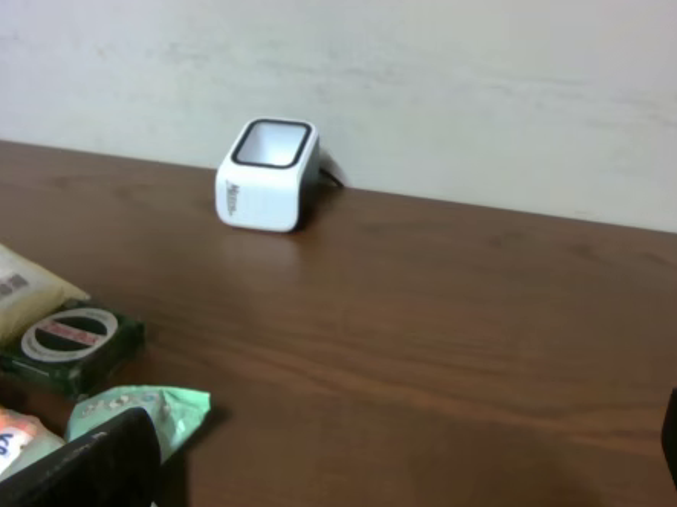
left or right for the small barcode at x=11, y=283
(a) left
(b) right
(a)
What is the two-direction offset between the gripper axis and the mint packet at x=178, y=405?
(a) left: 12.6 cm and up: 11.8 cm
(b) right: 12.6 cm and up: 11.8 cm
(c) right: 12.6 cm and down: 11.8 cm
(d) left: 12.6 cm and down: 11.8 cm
(d)
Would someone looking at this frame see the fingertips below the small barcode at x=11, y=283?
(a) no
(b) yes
(b)
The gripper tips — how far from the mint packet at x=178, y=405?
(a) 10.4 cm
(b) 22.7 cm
(b)
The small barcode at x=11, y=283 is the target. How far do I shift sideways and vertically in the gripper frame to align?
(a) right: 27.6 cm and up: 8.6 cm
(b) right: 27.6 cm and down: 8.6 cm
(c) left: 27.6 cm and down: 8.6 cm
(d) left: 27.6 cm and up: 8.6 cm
(c)
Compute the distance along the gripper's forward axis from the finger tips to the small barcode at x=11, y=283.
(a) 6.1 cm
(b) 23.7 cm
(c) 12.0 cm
(b)
